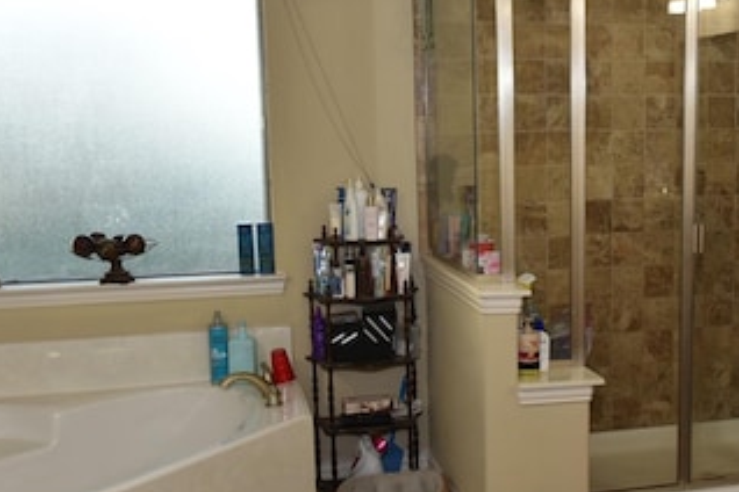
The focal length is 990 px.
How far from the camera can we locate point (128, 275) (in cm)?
393

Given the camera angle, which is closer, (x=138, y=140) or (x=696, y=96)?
(x=696, y=96)

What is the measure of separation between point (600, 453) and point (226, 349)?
4.87ft

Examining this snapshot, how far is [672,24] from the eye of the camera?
3.43 m

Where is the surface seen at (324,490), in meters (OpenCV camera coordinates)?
(-0.17, 0.97, 3.99)

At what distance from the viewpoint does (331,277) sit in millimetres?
3782

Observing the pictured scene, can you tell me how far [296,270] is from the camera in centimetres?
405

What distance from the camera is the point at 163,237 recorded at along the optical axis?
4054 mm

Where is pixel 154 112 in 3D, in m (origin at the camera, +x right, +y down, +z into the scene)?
(-0.82, -0.52, 4.01)

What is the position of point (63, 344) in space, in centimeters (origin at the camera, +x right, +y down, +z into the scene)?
(-113, 37, 391)

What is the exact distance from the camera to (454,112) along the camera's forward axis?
360cm

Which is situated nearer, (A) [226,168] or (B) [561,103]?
(B) [561,103]

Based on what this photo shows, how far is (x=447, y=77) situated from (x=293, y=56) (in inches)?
24.9

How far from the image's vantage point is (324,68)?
13.0 ft

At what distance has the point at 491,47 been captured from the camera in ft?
10.8

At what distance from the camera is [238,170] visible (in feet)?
13.3

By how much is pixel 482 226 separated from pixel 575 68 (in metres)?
0.63

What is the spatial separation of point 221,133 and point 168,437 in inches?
46.8

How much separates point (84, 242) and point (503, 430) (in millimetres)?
1738

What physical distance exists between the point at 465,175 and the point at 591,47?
0.63 m
